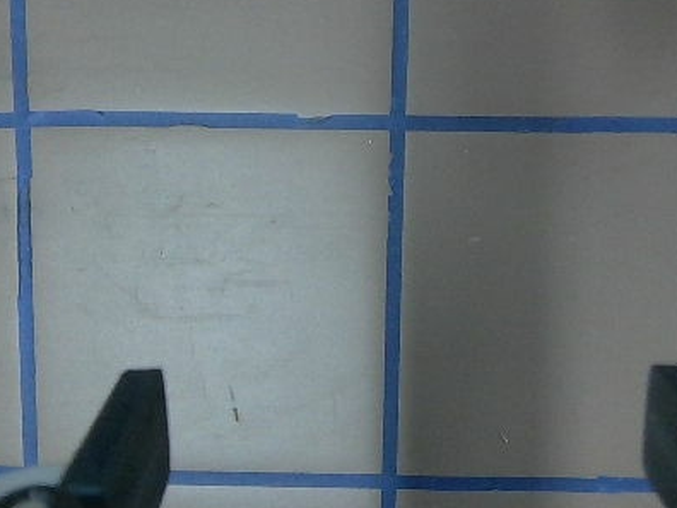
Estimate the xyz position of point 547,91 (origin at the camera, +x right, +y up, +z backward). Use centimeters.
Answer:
(13.3, 10.4, -49.9)

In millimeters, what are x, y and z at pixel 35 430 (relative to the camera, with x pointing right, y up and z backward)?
(-198, -115, -527)

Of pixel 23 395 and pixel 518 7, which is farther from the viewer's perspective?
pixel 23 395

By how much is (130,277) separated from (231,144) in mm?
108

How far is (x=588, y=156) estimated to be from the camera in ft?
1.653

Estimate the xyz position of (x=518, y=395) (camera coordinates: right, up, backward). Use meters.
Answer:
(0.117, -0.091, -0.521)

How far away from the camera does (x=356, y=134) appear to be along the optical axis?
0.501m

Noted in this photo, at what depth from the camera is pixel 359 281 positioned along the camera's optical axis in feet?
1.682

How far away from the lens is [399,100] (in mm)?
498

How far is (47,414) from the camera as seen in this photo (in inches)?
20.69

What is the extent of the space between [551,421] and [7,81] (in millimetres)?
411

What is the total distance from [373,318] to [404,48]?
0.570ft

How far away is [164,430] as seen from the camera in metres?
0.140

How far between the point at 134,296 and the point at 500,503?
10.73 inches

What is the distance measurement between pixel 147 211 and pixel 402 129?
0.171 meters

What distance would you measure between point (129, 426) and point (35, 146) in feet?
1.399

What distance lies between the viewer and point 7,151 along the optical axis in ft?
1.655

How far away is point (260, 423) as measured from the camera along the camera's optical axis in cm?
52.5

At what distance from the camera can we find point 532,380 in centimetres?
52.0
